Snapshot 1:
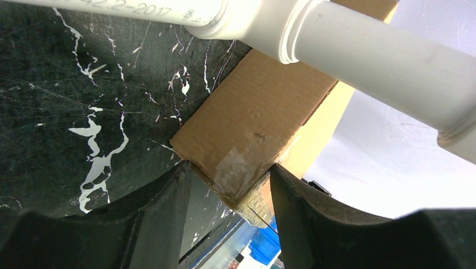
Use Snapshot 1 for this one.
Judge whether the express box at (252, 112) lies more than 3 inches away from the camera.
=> yes
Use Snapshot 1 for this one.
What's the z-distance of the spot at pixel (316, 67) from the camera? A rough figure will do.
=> 4 inches
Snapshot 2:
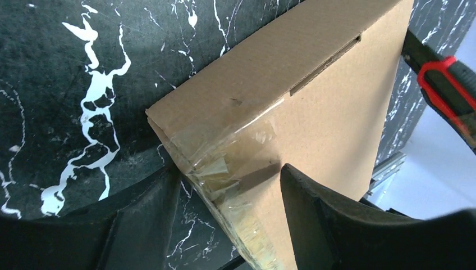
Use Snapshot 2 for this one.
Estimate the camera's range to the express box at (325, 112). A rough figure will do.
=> 6 inches
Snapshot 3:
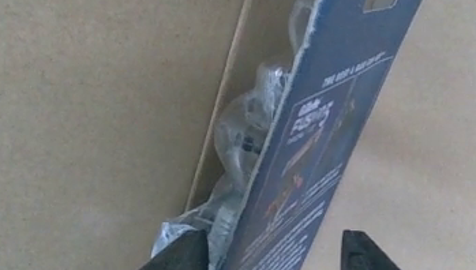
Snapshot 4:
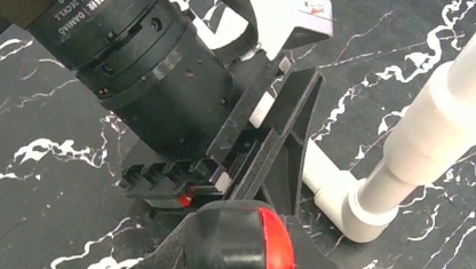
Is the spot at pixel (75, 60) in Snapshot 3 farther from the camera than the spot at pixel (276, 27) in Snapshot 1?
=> yes
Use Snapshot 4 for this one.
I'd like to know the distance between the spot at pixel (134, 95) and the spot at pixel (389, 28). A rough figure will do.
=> 12 inches
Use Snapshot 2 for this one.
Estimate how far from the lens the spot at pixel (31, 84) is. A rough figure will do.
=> 4 inches
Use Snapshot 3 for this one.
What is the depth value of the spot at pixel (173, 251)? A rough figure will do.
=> 5 inches
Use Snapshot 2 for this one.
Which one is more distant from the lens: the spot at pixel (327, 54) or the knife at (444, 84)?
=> the knife at (444, 84)
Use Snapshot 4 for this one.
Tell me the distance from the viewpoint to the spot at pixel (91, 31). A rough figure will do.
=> 8 inches
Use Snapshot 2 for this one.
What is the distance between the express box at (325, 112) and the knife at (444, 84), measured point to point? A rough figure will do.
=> 4 inches
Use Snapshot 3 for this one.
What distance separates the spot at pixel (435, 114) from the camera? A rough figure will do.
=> 8 inches
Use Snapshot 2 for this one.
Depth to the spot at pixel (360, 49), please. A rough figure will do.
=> 6 inches
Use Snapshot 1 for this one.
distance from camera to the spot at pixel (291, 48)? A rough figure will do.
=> 4 inches
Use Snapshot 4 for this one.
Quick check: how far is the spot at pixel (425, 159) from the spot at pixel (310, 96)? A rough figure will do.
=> 3 inches
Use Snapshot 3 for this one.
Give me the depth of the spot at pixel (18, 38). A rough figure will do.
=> 5 inches
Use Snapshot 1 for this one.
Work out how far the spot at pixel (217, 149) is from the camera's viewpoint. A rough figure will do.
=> 6 inches
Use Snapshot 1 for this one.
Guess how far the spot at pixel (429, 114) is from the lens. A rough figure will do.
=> 3 inches
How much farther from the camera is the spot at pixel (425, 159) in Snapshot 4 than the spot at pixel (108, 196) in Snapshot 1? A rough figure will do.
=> 3 inches
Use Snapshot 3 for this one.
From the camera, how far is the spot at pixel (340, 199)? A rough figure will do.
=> 9 inches
